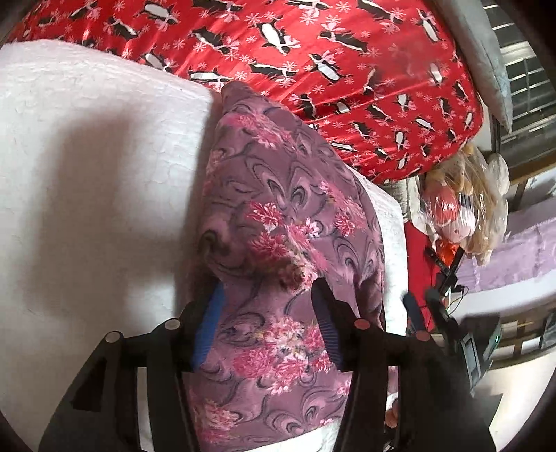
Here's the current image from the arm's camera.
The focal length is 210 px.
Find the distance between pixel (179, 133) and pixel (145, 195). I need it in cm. 6.8
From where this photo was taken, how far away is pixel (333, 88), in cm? 24.6
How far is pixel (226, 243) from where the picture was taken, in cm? 12.2
